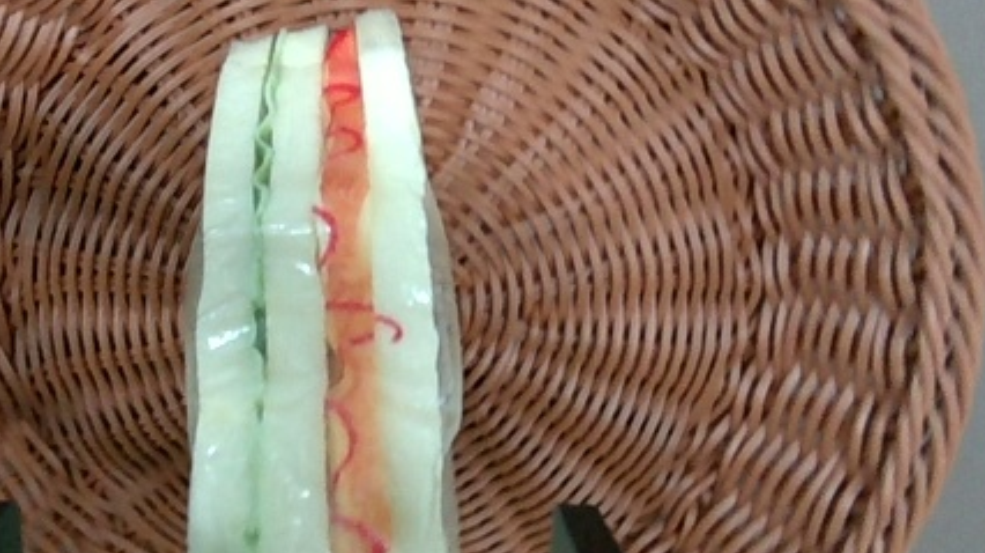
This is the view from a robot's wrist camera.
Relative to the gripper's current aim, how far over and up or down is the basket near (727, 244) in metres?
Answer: 0.118 to the right, then 0.033 up
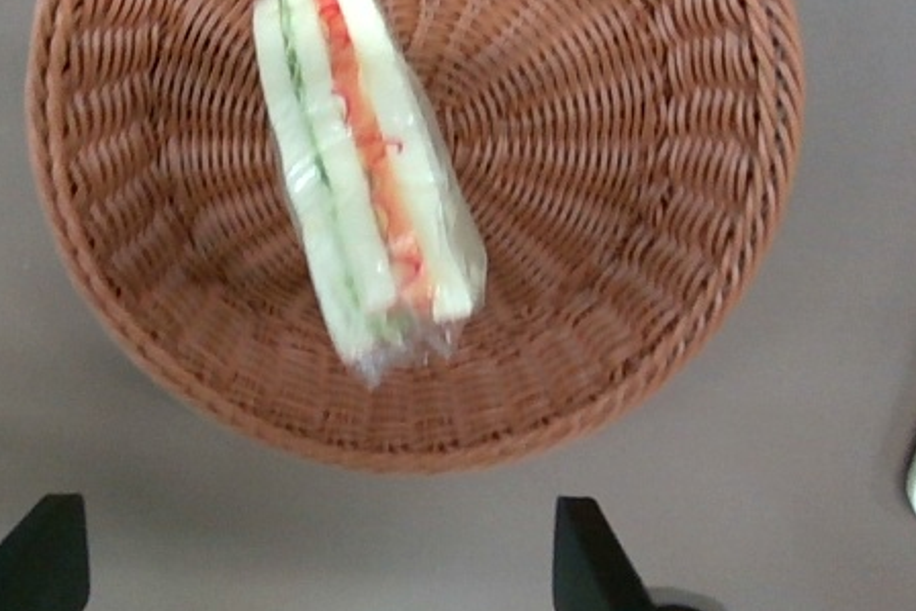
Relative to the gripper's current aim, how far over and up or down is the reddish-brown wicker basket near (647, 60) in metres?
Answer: 0.121 to the right, then 0.104 up
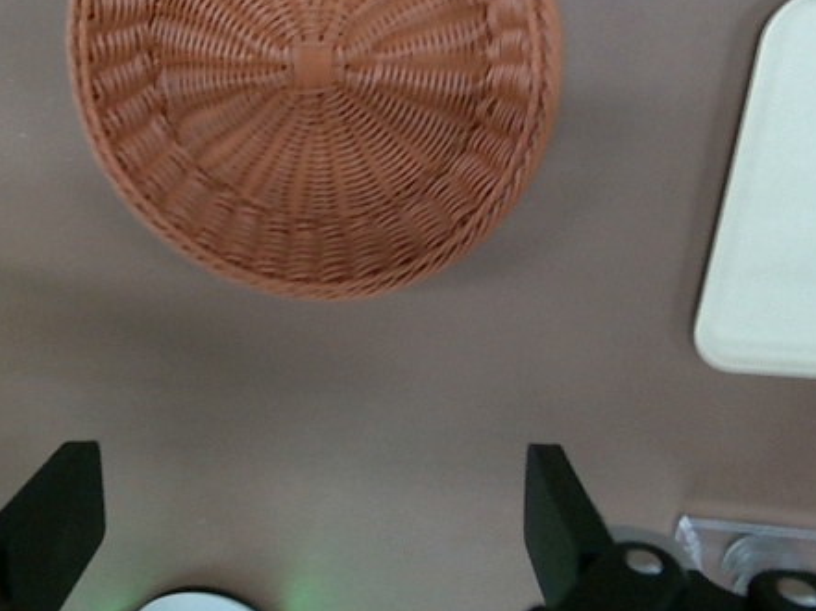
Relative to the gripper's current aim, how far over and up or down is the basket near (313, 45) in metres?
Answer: 0.024 to the left, then 0.115 up
